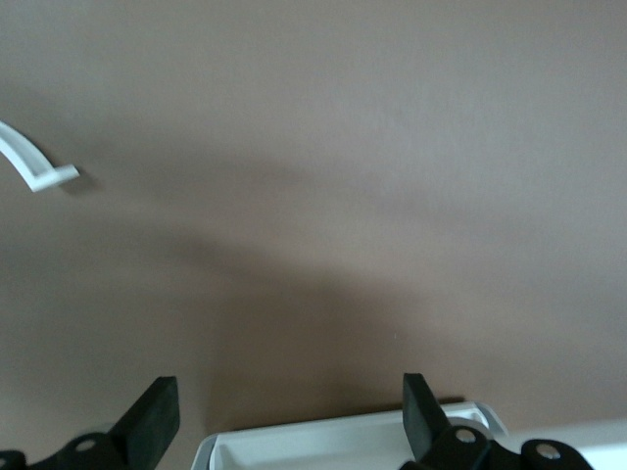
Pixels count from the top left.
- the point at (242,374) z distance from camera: 35.6 cm
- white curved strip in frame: yes
